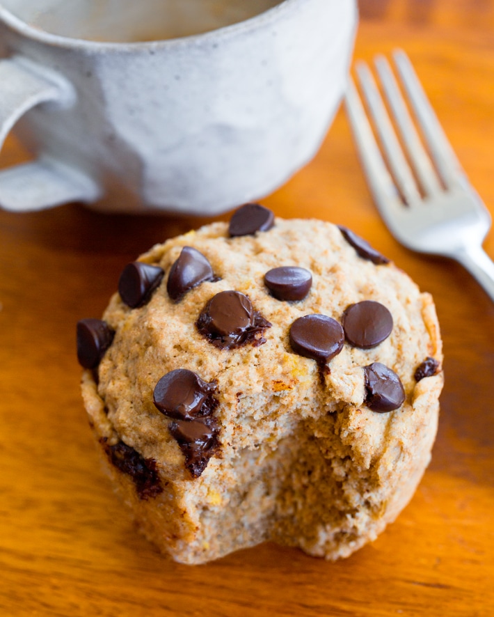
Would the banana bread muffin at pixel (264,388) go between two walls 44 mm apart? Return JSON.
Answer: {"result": false}
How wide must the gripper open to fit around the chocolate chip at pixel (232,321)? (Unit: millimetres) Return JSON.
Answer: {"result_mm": 11}
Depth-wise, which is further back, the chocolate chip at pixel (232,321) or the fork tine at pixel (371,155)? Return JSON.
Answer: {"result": "fork tine"}
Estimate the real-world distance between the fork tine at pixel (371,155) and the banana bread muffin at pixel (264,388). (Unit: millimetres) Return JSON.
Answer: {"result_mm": 103}
